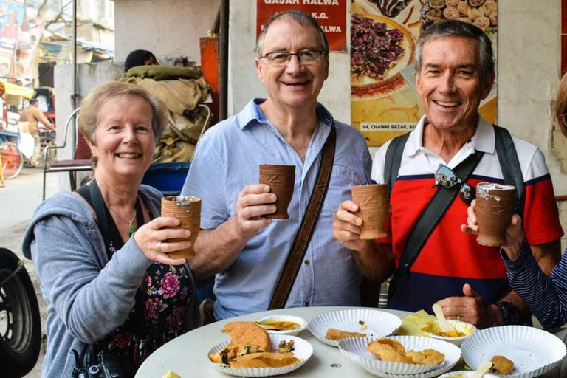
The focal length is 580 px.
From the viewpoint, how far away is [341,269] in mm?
2893

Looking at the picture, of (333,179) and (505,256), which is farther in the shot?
(333,179)

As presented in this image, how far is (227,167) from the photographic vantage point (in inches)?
113

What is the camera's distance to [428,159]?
2877mm

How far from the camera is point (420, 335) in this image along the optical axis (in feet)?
7.34

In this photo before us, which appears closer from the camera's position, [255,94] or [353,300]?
[353,300]

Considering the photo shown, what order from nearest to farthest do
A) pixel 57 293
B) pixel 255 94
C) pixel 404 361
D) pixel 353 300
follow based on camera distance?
pixel 404 361 < pixel 57 293 < pixel 353 300 < pixel 255 94

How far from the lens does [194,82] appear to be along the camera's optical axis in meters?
7.77

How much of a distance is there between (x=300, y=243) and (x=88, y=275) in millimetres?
999

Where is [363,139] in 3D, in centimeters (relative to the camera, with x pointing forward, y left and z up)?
(327, -45, 28)

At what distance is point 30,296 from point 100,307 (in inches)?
101

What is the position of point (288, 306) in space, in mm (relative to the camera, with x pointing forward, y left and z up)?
(2852, -24, -578)

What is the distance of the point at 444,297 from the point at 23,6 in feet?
83.4

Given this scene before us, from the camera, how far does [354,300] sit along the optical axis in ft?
9.73

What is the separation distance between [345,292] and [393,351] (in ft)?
3.37

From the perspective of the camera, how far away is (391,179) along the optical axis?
2.95 m

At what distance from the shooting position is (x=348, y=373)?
6.39 ft

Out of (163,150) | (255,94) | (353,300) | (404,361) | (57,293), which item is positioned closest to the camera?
(404,361)

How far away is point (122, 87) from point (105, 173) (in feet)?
1.38

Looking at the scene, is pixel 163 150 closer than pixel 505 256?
No

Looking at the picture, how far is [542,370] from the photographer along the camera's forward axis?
72.8 inches

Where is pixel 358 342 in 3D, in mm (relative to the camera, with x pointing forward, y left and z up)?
(2055, -267, -548)

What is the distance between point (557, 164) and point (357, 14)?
8.01 feet
